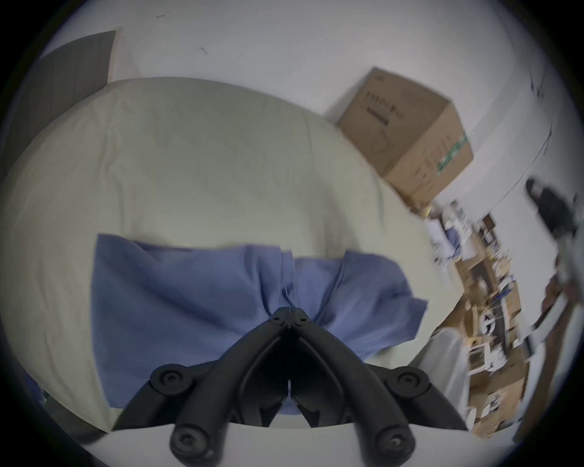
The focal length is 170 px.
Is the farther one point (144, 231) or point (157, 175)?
point (157, 175)

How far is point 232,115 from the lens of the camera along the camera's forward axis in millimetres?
394

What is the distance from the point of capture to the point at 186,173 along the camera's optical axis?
8.58 inches

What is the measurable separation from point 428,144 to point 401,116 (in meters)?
0.181

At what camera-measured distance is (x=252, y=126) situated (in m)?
0.398

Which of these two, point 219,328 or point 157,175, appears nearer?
point 219,328

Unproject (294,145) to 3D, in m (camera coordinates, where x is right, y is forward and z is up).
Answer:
(0.006, 0.431, 0.241)

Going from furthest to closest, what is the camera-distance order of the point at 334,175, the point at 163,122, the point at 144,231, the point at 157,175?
the point at 334,175 → the point at 163,122 → the point at 157,175 → the point at 144,231

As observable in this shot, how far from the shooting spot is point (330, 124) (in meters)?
0.872

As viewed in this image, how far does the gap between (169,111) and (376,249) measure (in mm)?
600

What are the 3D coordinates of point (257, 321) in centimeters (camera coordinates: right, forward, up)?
(-3.3, 14.9, -8.3)

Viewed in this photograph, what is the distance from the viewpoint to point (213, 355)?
0.120 meters

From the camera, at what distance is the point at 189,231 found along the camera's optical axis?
0.583ft

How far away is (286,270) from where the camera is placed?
0.622ft

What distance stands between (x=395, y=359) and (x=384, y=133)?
0.874 metres

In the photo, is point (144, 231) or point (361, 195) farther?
point (361, 195)

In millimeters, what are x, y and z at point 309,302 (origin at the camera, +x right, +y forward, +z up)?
(19, 184, -77)

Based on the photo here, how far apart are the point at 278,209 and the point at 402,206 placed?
585 mm

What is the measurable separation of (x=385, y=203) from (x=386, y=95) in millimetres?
665

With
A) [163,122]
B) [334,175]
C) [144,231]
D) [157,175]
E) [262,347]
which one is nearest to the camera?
[262,347]

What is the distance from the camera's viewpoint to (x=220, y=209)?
215mm

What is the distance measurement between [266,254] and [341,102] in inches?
45.88

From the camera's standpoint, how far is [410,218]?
1.934 ft
